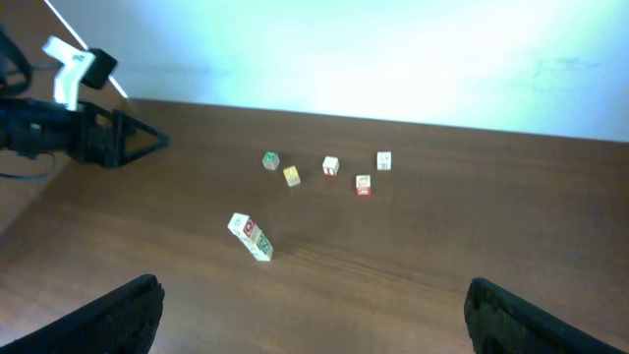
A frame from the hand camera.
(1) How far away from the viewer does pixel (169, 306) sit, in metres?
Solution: approximately 0.629 m
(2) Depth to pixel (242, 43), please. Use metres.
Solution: approximately 0.782 m
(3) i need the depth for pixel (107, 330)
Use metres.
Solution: approximately 0.071 m
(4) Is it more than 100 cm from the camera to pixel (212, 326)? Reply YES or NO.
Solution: NO
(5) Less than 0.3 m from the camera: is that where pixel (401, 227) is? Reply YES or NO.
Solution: NO
